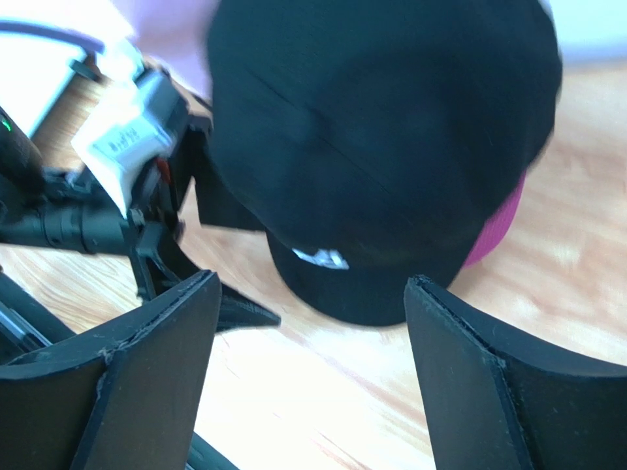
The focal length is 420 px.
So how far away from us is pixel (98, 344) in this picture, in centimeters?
around 8 cm
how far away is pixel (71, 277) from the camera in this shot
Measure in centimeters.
around 50 cm
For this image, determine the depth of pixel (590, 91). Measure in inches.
around 14 in
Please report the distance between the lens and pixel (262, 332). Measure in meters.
around 0.40 m
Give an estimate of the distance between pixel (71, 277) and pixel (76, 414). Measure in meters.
around 0.50 m
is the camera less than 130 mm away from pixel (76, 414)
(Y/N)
Y
